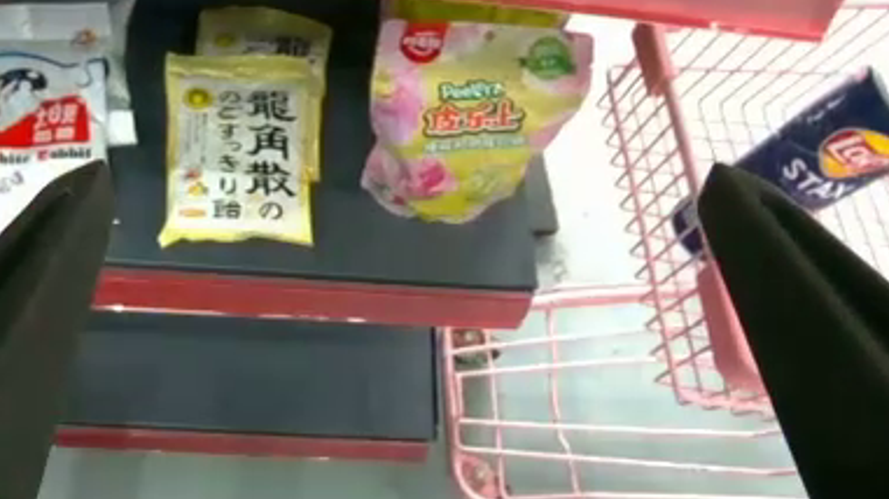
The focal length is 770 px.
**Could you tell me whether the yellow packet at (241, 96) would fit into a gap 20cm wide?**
yes

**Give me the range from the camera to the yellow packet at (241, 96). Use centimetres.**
70.2cm

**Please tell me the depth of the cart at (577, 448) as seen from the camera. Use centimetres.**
113.5cm

